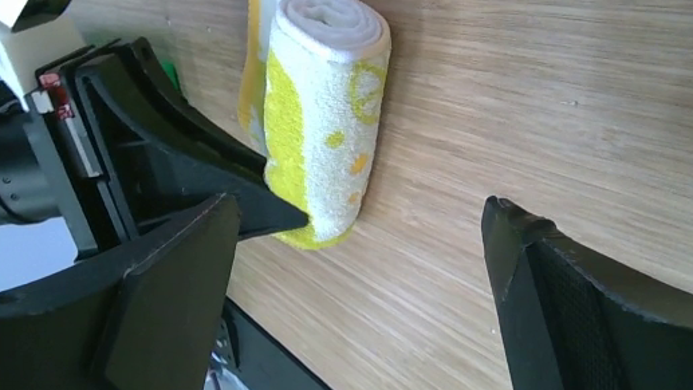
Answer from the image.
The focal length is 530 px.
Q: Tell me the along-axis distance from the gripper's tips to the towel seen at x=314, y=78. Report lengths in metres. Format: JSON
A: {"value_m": 0.071}
